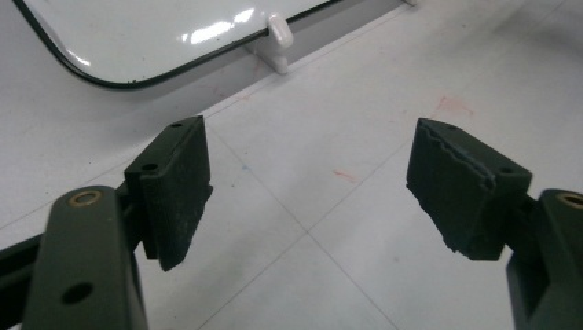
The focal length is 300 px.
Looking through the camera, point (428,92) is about 22.6 cm away.
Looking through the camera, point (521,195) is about 7.4 cm away.
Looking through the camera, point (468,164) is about 8.1 cm away.
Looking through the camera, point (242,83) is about 20.6 cm away.
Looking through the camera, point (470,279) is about 15.3 cm away.
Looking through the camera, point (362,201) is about 16.9 cm away.
